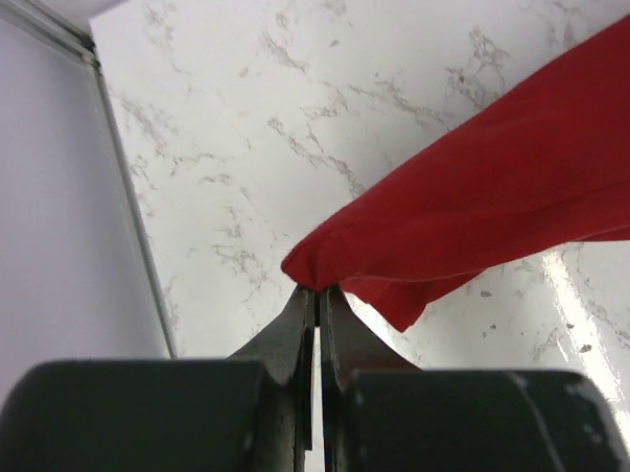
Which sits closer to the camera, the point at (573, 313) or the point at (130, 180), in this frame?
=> The point at (573, 313)
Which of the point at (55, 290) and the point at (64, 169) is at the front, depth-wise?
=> The point at (55, 290)
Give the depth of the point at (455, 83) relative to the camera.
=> 16.8 in
